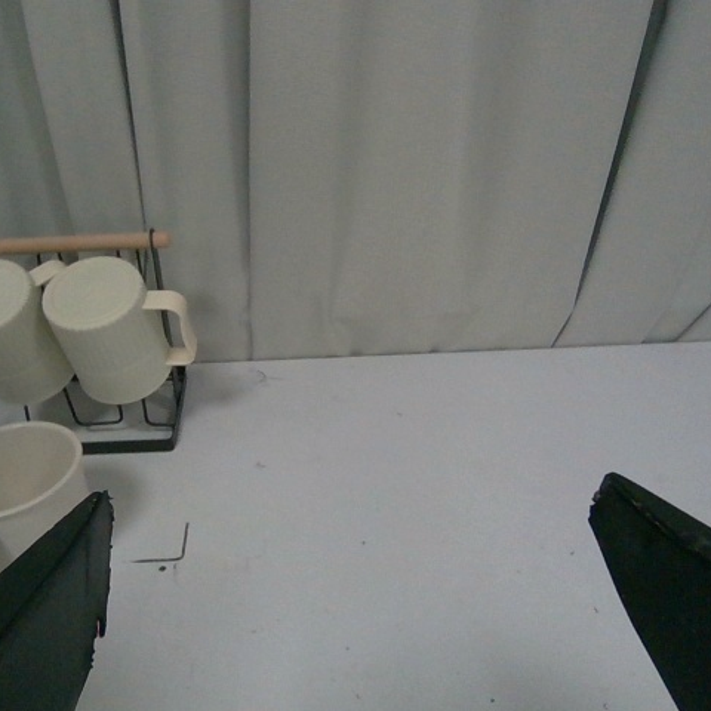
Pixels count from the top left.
**The cup at [99, 310] width in mm? Format: JSON**
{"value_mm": 96}

**From the camera, how far is the cup at [99, 310] in mm? Format: JSON**
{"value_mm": 425}

